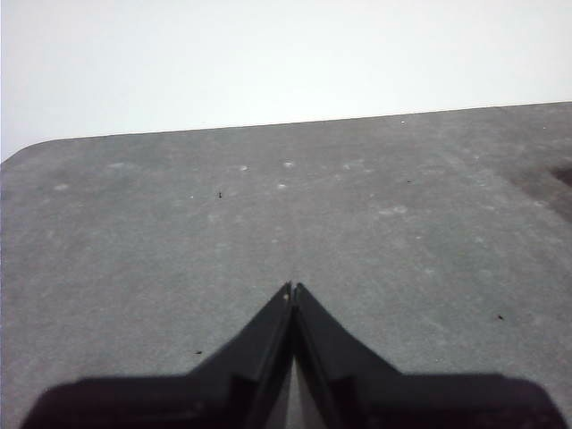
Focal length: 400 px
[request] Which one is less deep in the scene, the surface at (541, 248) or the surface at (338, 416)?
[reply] surface at (338, 416)
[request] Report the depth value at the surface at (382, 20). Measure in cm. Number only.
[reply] 65.4
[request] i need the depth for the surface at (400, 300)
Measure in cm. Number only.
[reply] 31.4
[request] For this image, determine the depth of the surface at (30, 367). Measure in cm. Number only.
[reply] 27.3
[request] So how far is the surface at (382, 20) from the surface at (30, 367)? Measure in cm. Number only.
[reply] 64.8
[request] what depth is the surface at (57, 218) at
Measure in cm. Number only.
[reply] 45.3
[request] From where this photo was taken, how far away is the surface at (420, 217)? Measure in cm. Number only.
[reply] 42.2
